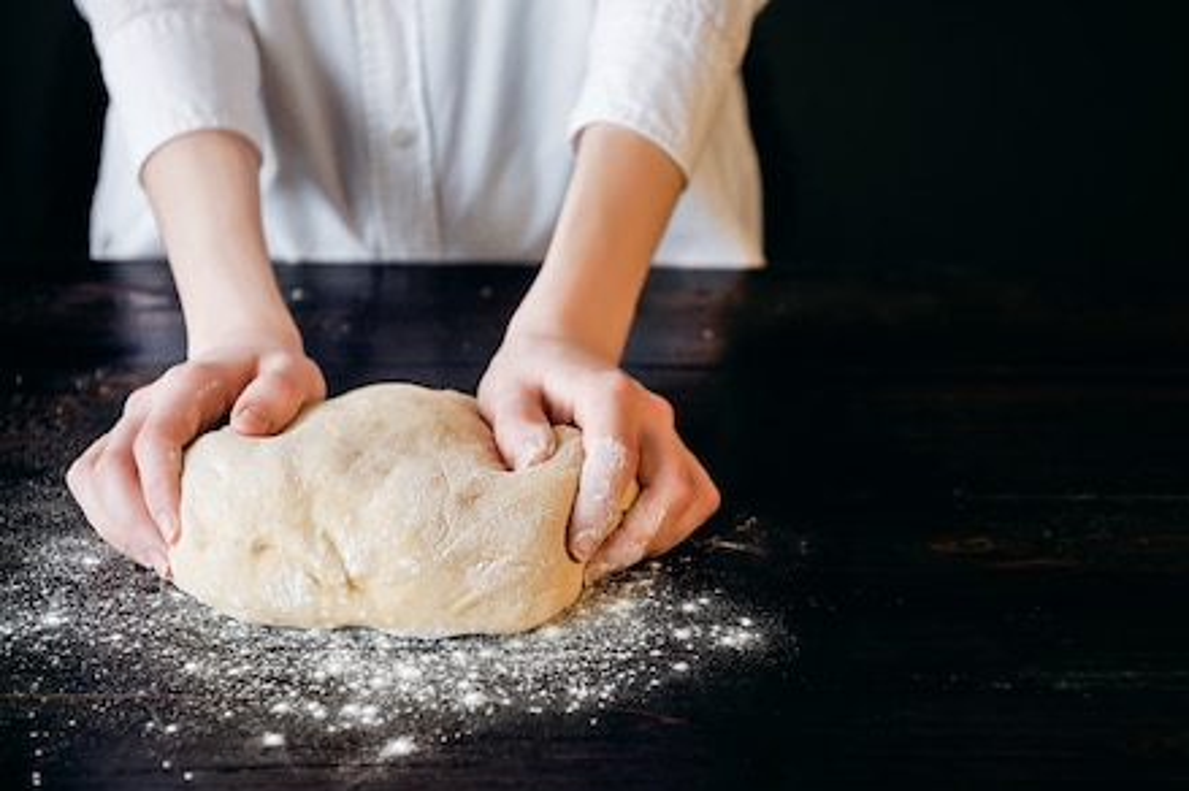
Compute the depth of the dough located at 377,518 in camera coordinates. In centimeters, please. Just the number.
Answer: 129
